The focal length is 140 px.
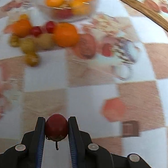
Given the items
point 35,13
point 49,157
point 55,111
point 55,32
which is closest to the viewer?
point 49,157

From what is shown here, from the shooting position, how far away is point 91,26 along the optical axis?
0.735 ft

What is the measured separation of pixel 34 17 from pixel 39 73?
139mm

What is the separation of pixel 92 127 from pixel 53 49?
0.425 ft

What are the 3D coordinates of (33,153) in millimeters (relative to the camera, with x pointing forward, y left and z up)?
(71, 28, -42)

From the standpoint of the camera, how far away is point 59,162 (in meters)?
0.14

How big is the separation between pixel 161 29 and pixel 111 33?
0.352 feet

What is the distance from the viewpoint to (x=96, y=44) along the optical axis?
208 mm

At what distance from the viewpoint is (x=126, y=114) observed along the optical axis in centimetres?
16.4

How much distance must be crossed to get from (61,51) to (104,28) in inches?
3.41

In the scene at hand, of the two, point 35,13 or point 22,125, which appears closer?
point 22,125

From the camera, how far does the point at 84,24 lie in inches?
8.96

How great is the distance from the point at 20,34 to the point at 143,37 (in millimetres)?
214

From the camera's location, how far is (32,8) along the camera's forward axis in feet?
0.86

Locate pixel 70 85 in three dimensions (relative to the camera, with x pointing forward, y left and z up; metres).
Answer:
(0.181, 0.018, -0.002)

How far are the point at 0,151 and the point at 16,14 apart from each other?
281 millimetres

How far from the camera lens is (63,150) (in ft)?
0.48

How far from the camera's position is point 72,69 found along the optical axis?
0.627ft

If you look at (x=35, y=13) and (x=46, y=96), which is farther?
(x=35, y=13)

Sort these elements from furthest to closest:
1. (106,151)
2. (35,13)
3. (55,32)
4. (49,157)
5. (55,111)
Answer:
(35,13), (55,32), (55,111), (49,157), (106,151)

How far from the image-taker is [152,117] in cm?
16.1

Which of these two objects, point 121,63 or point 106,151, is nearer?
point 106,151

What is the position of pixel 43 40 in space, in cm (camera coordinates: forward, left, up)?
(19.2, 5.9, 6.6)
